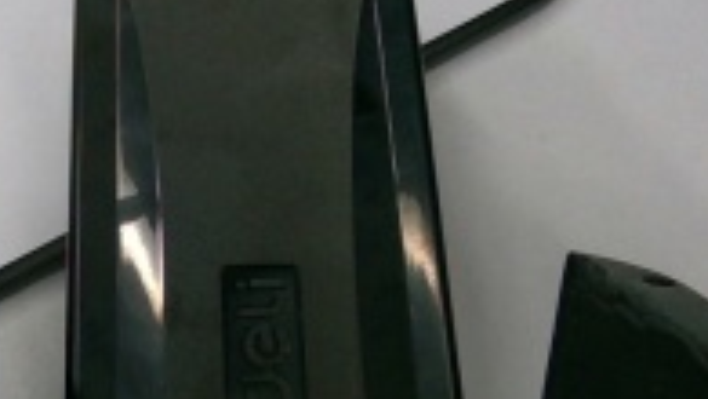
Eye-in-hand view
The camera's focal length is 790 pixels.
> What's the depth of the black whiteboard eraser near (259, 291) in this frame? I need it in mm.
I'd estimate 98mm.
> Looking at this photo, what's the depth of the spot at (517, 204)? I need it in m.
It's roughly 0.144m from the lens.
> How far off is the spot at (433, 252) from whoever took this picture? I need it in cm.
Somewhere near 10.5cm.
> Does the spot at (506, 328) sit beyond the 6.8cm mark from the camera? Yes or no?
yes
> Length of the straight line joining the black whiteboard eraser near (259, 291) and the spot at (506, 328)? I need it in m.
Approximately 0.052m.
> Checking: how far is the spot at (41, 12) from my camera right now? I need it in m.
It's about 0.141m away.
